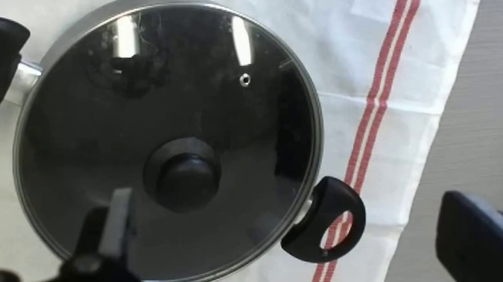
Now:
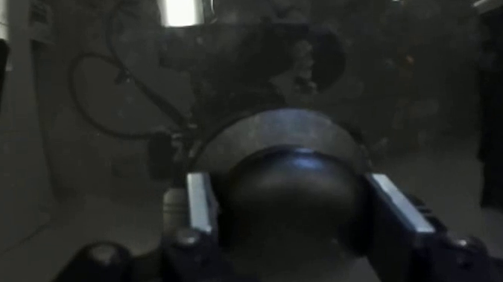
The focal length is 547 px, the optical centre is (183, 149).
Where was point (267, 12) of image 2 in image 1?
[187, 96]
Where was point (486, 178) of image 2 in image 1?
[272, 172]
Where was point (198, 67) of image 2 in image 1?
[155, 116]
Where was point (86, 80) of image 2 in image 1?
[103, 118]
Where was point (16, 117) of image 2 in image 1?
[67, 133]
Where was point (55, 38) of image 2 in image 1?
[91, 99]
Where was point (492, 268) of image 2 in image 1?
on the gripper
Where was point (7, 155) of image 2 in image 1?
[60, 150]
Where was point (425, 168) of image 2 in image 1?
[248, 166]
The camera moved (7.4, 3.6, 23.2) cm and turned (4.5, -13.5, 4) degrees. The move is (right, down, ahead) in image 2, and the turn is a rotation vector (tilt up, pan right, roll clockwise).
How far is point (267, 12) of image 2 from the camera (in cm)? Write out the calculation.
Same point in image 1: (187, 96)
Lens distortion: small
Without the rotation = (187, 96) rotated by (-4.5, 13.5, -4) degrees = (316, 134)
Shift in y = 134 - 12 = 122 px
Pixels from centre = 134 - 149 = -15 px
Depth = (focal length × move down - pixels from centre × move ahead) / shift = (547 × 3.6 - (-15) × 23.2) / 122 = (1969.2 - (-348)) / 122 = 2317.2 / 122 = 19.0 cm
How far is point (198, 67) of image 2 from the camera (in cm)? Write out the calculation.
Same point in image 1: (155, 116)
Lens distortion: small
Without the rotation = (155, 116) rotated by (-4.5, 13.5, -4) degrees = (284, 156)
Shift in y = 156 - 67 = 89 px
Pixels from centre = 156 - 149 = 7 px
Depth = (focal length × move down - pixels from centre × move ahead) / shift = (547 × 3.6 - 7 × 23.2) / 89 = (1969.2 - 162.4) / 89 = 1806.8 / 89 = 20.3 cm
